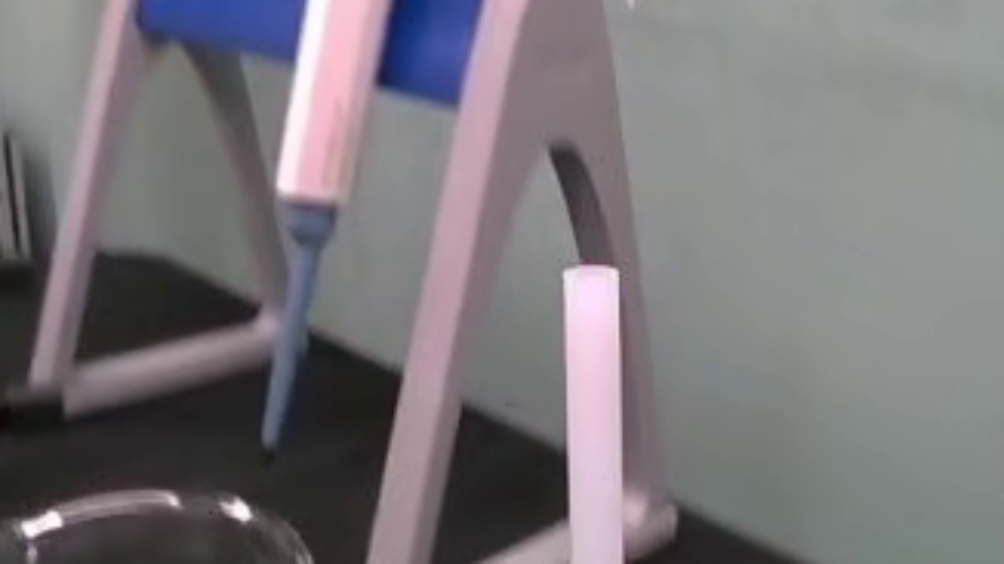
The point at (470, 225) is seventeen centimetres above the table.
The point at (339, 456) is zero centimetres above the table.
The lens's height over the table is twenty-nine centimetres.
